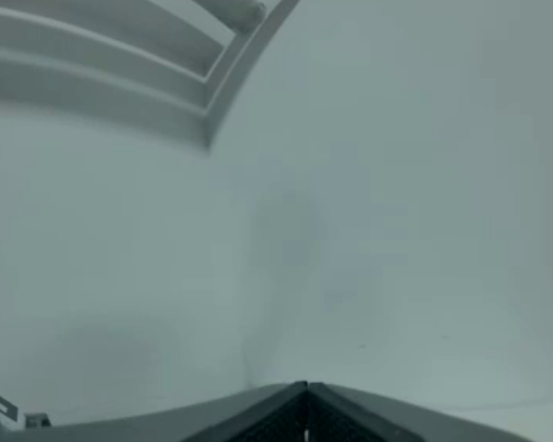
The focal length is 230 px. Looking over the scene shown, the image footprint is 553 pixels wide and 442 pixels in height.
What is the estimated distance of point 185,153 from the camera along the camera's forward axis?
804 millimetres

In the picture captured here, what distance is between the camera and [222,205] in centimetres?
78.9

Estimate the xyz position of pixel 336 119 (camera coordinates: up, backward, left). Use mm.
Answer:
(247, -546, -138)

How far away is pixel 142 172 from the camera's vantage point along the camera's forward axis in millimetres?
664

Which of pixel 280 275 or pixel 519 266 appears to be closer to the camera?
pixel 519 266

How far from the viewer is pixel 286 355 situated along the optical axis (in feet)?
1.88

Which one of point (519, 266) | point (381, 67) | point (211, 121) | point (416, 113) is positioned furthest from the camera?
point (211, 121)

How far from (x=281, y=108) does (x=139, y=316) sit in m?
0.67

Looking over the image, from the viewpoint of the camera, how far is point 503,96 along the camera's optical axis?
314 millimetres

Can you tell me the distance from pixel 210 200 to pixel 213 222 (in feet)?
0.26

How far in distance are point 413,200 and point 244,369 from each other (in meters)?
0.70

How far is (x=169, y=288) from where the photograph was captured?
61.6 cm

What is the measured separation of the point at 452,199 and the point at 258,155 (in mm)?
520

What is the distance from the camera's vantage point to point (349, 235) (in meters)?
0.49

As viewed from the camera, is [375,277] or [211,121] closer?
[375,277]

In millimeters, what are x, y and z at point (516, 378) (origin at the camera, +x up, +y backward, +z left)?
(-269, -233, -430)

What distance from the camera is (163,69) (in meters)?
0.82

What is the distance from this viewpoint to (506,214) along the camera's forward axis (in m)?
0.30

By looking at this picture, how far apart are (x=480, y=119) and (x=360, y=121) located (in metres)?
0.25

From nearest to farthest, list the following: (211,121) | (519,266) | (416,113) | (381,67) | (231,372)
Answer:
(519,266)
(416,113)
(381,67)
(231,372)
(211,121)

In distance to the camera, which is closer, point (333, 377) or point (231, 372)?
point (333, 377)

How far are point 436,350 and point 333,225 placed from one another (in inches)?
13.49

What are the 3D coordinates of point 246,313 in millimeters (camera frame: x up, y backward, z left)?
(-276, -682, 98)
